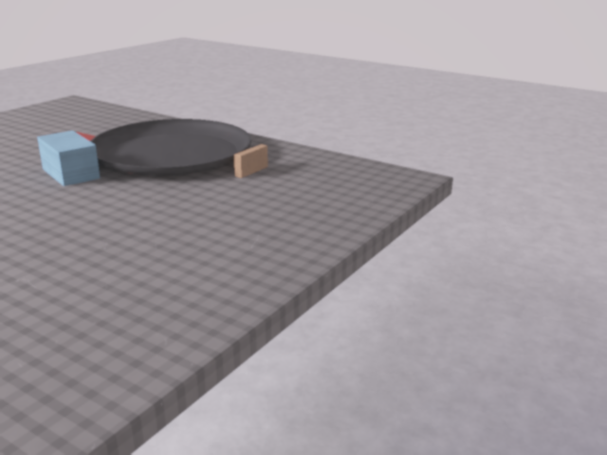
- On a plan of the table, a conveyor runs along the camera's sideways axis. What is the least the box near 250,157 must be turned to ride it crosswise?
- 36 degrees
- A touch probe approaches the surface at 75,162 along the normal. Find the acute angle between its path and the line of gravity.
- 90 degrees
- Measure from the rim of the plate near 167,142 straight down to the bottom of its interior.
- 0.8 inches
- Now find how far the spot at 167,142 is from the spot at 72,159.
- 8.2 inches
